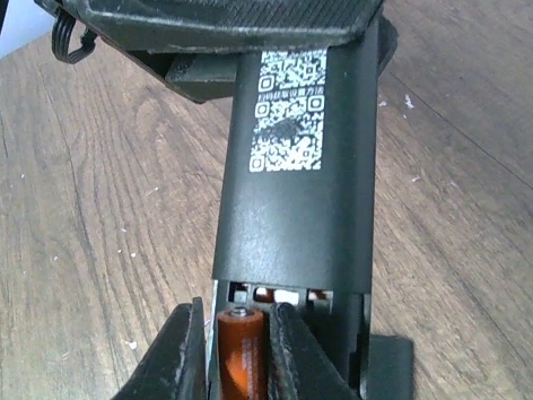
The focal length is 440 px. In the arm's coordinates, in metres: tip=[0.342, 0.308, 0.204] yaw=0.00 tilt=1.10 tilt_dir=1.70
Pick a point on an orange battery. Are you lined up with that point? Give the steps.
Orange battery: at (241, 368)
Going straight down, the gripper lands at: (252, 329)
Error right in the picture ~ -0.002 m
Error up in the picture ~ -0.008 m
Picture right, in the arm's axes = (cos(yaw), sin(yaw)) = (cos(0.00), sin(0.00)) = (1.000, 0.000)
Picture up, in the arm's axes = (-sin(yaw), cos(yaw)) = (0.000, 1.000)
Move = error right * picture right + error up * picture up = -0.002 * (1.000, 0.000) + (-0.008) * (0.000, 1.000) = (-0.002, -0.008) m
New position = tip + move = (0.342, 0.308) + (-0.002, -0.008) = (0.340, 0.300) m
Length of the move = sqrt((-0.002)**2 + (-0.008)**2) = 0.008 m
Lined up (within 0.02 m)? 0.008 < 0.02, so yes
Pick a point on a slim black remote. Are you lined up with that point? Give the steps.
Slim black remote: at (298, 182)
Going straight down, the gripper lands at: (252, 329)
Error right in the picture ~ 0.013 m
Error up in the picture ~ 0.031 m
Picture right, in the arm's axes = (cos(yaw), sin(yaw)) = (cos(0.00), sin(0.00)) = (1.000, 0.000)
Picture up, in the arm's axes = (-sin(yaw), cos(yaw)) = (0.000, 1.000)
Move = error right * picture right + error up * picture up = 0.013 * (1.000, 0.000) + 0.031 * (0.000, 1.000) = (0.013, 0.031) m
New position = tip + move = (0.342, 0.308) + (0.013, 0.031) = (0.355, 0.339) m
Length of the move = sqrt(0.013**2 + 0.031**2) = 0.034 m
Lined up (within 0.02 m)? 0.034 >= 0.02, so no
